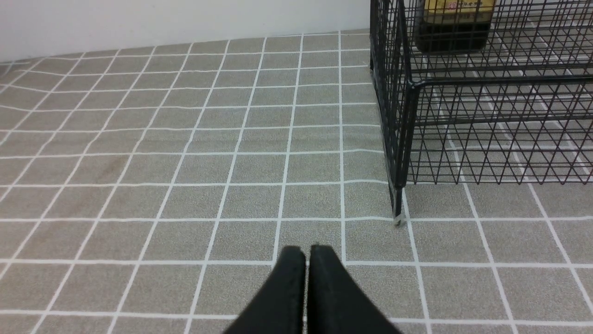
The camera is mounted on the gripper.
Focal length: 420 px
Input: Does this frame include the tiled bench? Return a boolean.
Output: True
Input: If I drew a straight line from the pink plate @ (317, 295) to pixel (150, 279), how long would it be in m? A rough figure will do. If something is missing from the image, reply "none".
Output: none
